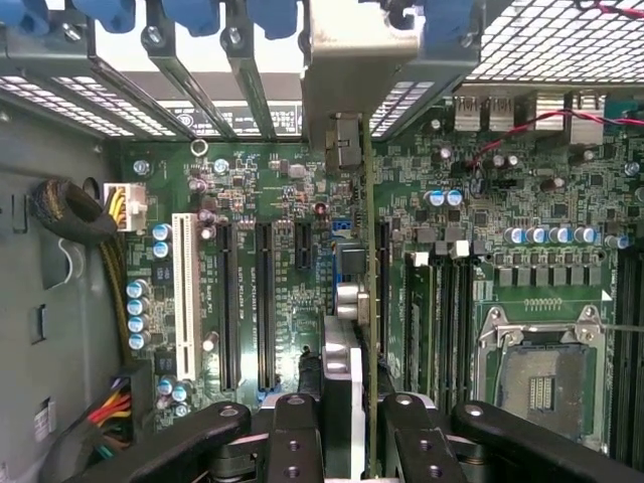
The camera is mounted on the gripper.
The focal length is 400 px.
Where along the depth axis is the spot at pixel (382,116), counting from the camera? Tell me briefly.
I'd estimate 16.2 centimeters.
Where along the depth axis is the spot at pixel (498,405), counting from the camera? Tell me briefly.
22.4 centimeters, roughly.
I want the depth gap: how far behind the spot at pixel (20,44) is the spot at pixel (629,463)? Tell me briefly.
Just about 13.2 centimeters.
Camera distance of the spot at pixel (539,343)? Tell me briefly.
22.4 centimeters from the camera.
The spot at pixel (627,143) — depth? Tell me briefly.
Looks like 22.1 centimeters.
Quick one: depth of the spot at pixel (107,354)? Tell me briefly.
20.1 centimeters.
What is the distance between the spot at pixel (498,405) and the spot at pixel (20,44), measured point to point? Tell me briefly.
25.9 centimeters or so.
